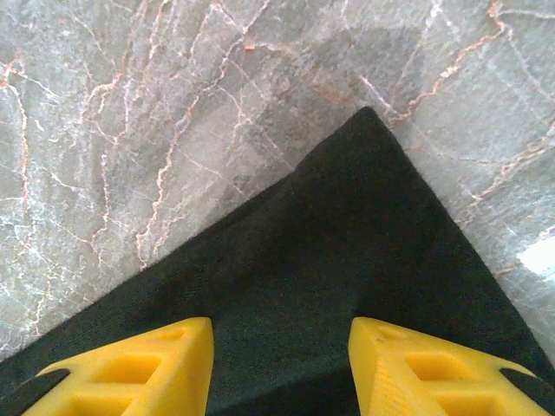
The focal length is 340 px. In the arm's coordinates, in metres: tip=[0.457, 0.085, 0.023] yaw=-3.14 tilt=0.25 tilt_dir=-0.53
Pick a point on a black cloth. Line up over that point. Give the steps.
Black cloth: at (349, 238)
Spot straight below the gripper: (282, 332)
Error right in the image ≈ 0.016 m
Error up in the image ≈ 0.029 m
Image right, in the arm's axes = (cos(yaw), sin(yaw)) = (cos(-3.14), sin(-3.14)) = (-1.000, -0.002)
Image up, in the arm's axes = (-sin(yaw), cos(yaw)) = (0.002, -1.000)
Move = error right × image right + error up × image up = 0.016 × (-1.000, -0.002) + 0.029 × (0.002, -1.000) = (-0.016, -0.029) m
New position = tip + move = (0.457, 0.085) + (-0.016, -0.029) = (0.441, 0.056) m
Length of the move = √((-0.016)² + (-0.029)²) = 0.033 m
Lined up before moving (within 0.02 m)? 0.033 ≥ 0.02, so no
